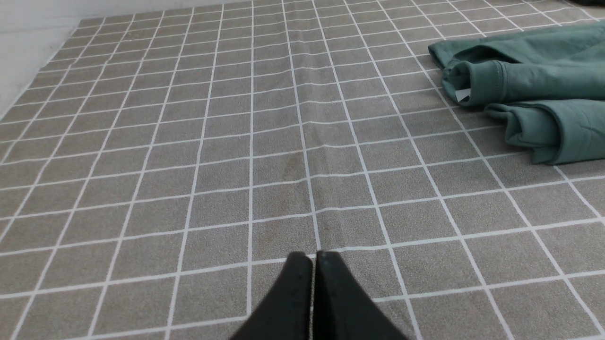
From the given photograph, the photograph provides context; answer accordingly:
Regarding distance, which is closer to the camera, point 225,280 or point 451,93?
point 225,280

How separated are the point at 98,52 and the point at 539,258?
591 millimetres

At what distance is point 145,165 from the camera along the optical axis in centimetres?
38.7

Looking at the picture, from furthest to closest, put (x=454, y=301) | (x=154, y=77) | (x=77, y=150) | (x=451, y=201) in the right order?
(x=154, y=77) → (x=77, y=150) → (x=451, y=201) → (x=454, y=301)

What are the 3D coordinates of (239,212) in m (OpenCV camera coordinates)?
(-0.050, 0.029, 0.329)

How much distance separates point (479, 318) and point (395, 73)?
302 millimetres

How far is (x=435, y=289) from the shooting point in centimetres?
26.1

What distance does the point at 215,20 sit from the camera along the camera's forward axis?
0.655 m

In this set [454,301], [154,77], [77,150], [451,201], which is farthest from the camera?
[154,77]

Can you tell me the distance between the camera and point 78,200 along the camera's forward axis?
1.174 ft

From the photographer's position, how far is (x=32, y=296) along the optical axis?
285 mm

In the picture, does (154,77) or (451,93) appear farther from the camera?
(154,77)

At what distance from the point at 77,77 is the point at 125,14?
0.719 ft

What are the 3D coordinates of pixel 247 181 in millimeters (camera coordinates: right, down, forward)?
(-47, 5, 357)

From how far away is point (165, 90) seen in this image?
19.51 inches

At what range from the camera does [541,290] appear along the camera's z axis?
0.837 feet

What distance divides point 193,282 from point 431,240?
0.532 feet

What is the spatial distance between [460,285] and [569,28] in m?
0.361

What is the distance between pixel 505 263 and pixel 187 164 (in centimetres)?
26.6

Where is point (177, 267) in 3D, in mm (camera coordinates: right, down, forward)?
(-87, 63, 293)

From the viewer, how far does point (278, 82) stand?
1.599 ft

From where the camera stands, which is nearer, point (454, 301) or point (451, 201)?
point (454, 301)

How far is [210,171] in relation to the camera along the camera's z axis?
0.372 m
